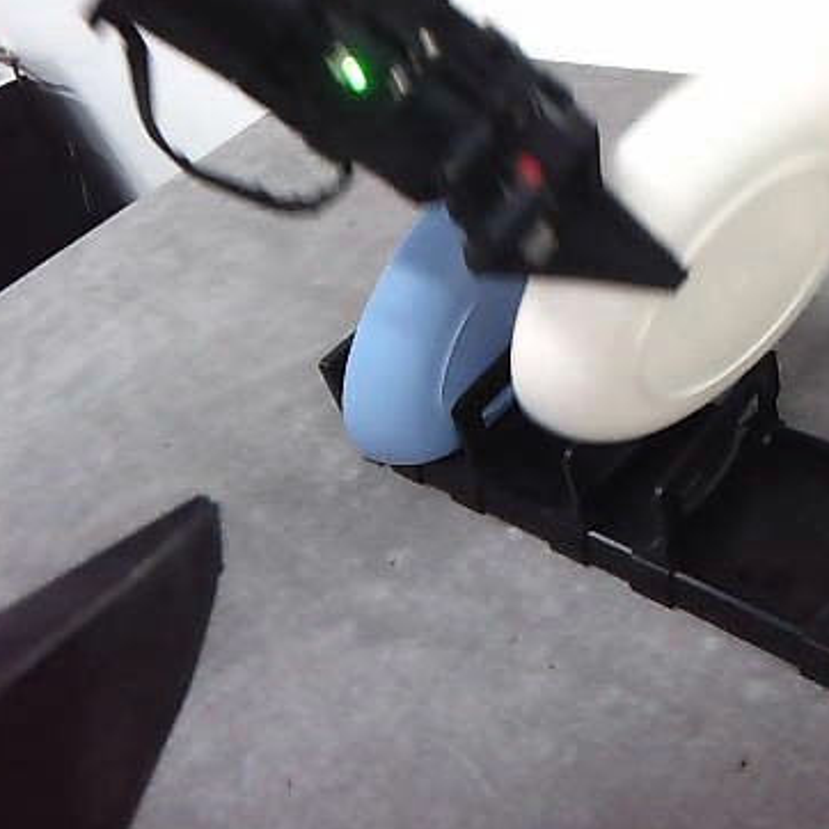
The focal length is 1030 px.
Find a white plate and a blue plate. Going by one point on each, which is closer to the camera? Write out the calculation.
White plate: at (743, 170), depth ~ 34.9 cm
Blue plate: at (438, 319), depth ~ 48.8 cm
Compare the depths: 34.9 < 48.8
Closer: white plate
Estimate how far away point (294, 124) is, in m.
0.328
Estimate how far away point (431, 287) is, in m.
0.479
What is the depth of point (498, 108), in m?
0.313
